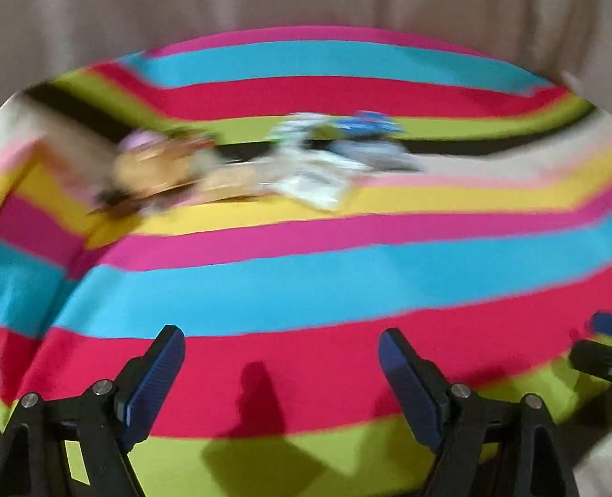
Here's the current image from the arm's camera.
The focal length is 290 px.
Prompt: the spot at pixel (110, 372) or the spot at pixel (221, 26) nearer to camera
Tell me briefly.
Response: Going with the spot at pixel (110, 372).

Prompt: the spot at pixel (287, 217) or the spot at pixel (398, 346) nearer to camera
Tell me briefly.
Response: Going with the spot at pixel (398, 346).

Prompt: the spot at pixel (464, 311) or the spot at pixel (236, 397) nearer to camera
Tell me briefly.
Response: Going with the spot at pixel (236, 397).

